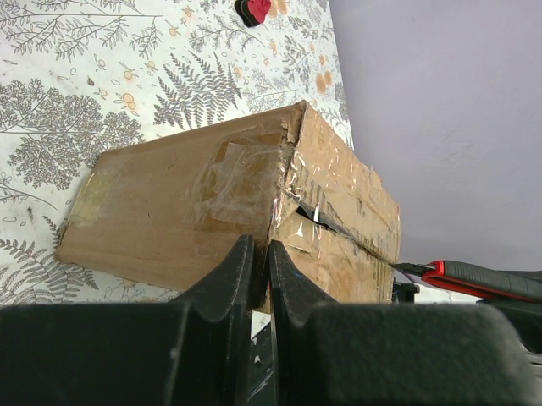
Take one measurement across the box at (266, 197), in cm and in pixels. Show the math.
Real size ~ 26.1 cm
Opposite edges: (84, 185), (397, 206)
Size in pixels = sqrt((397 - 84)**2 + (206 - 185)**2) = 314 px
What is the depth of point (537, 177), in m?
0.623
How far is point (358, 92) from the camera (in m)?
0.771
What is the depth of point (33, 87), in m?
0.263
